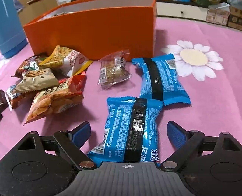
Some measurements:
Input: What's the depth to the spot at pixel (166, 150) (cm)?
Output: 14.4 centimeters
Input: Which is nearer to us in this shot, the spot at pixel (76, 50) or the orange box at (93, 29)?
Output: The orange box at (93, 29)
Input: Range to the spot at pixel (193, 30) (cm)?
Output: 33.9 centimeters
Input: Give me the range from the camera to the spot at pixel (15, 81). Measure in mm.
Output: 273 millimeters
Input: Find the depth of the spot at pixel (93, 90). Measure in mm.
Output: 219 millimeters
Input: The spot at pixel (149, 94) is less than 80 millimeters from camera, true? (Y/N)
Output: N
